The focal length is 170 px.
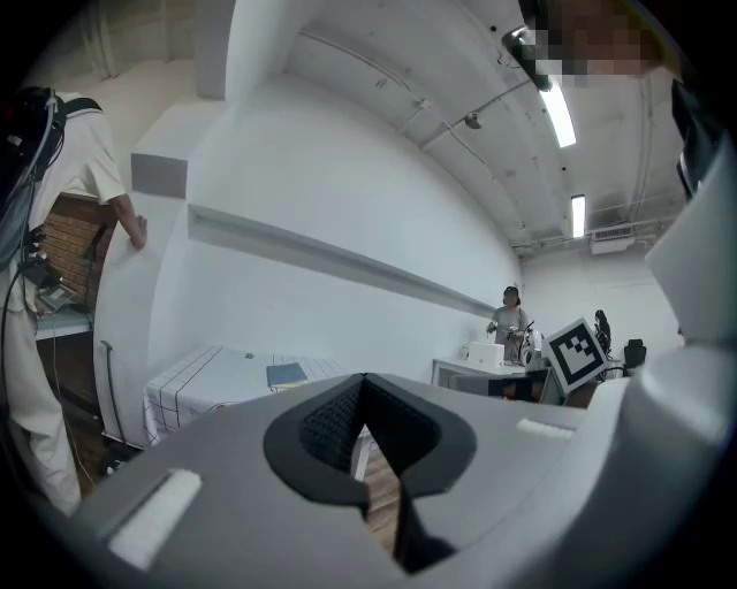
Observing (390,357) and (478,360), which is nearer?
(390,357)

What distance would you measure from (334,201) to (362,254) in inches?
15.04

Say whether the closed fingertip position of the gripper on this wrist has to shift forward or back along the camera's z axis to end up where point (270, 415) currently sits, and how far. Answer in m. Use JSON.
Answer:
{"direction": "back", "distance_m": 0.051}

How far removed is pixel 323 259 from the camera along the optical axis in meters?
1.11

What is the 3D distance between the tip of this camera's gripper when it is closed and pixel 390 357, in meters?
1.35

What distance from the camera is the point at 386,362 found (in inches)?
52.76

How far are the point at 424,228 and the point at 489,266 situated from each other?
152.7cm

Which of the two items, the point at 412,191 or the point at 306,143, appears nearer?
the point at 306,143

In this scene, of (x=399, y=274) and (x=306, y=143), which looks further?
(x=399, y=274)

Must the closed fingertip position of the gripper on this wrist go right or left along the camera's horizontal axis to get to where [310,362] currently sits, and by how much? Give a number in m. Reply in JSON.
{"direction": "left", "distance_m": 0.343}

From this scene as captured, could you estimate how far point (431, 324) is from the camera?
163.4cm

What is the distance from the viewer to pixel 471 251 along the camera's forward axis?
192.9cm

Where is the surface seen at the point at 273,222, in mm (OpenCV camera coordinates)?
(-498, -373, 819)

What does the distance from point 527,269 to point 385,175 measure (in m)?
4.45

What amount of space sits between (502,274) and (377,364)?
273.3 centimetres

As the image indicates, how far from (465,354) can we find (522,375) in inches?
78.11

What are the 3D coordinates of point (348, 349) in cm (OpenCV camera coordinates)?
(-13.5, 39.7, 117.8)

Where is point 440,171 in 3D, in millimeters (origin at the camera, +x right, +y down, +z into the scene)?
(875, -1456, 1753)

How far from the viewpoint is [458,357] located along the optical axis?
1807mm

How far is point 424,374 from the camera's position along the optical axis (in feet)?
5.16

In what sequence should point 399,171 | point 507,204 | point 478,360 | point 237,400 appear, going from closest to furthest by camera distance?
1. point 237,400
2. point 399,171
3. point 478,360
4. point 507,204

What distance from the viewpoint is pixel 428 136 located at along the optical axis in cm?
151.1

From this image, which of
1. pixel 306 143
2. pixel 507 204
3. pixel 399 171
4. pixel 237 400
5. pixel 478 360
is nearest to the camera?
pixel 237 400

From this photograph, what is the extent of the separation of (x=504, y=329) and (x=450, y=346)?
736 mm

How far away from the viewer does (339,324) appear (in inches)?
45.30

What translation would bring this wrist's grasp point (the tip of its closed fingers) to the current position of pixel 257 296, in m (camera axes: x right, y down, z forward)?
(-0.639, -0.033, 0.790)

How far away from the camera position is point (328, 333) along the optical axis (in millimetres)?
1110
